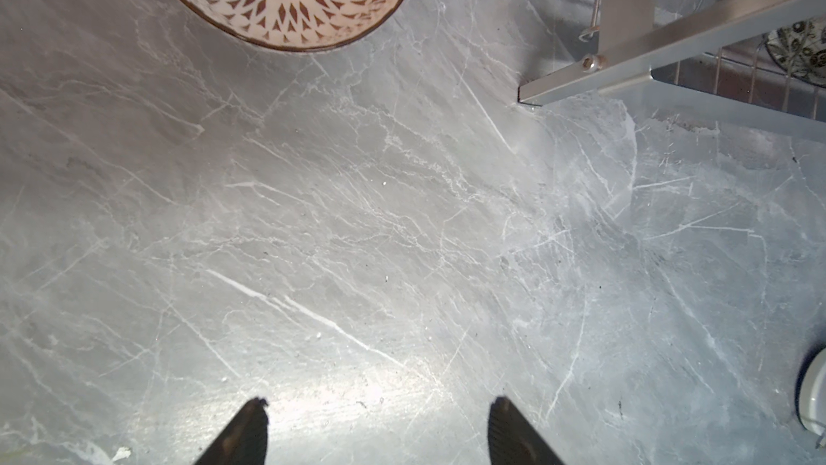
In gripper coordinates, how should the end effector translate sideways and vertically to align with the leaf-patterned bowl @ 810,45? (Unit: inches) Right by 12.8 in, then up by 2.8 in.
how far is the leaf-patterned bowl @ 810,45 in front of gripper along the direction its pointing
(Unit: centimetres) 23.6 cm.
